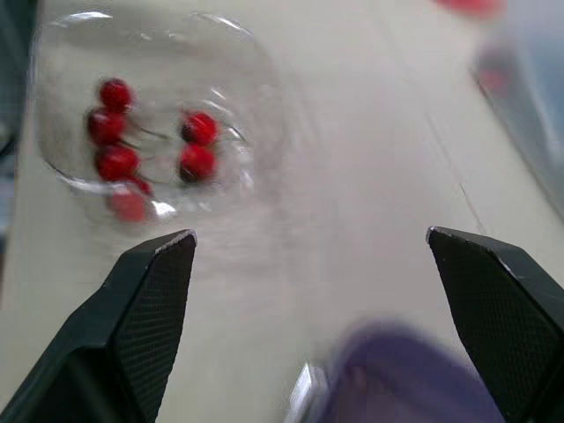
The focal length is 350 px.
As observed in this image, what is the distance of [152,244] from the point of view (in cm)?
8.1

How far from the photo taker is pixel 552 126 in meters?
0.35

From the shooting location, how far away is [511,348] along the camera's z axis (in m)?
0.07

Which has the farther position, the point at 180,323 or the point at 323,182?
the point at 323,182

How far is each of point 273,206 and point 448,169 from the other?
0.19m

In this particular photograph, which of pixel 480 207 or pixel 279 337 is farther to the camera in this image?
pixel 480 207

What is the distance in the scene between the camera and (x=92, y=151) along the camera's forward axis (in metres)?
0.28

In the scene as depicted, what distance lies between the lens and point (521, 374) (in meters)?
0.06

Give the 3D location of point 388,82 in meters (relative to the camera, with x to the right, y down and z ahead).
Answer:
(0.121, -0.151, 0.399)

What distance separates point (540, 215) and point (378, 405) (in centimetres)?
27.0

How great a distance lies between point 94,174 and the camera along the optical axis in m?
0.27

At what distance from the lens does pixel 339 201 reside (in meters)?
0.30

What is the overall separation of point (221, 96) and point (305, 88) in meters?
0.09

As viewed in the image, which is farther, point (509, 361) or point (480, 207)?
point (480, 207)

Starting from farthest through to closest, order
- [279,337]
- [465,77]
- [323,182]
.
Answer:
[465,77] → [323,182] → [279,337]

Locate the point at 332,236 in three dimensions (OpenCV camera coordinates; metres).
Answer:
(0.040, 0.020, 0.284)

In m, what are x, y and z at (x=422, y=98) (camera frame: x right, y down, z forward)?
(0.161, -0.133, 0.399)

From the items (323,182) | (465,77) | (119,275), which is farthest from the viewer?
(465,77)

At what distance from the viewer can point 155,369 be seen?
2.72 inches

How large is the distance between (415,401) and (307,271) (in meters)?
0.11

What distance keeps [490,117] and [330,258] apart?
0.29m

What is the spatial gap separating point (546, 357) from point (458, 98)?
42.5 cm

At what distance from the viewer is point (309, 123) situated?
13.37 inches
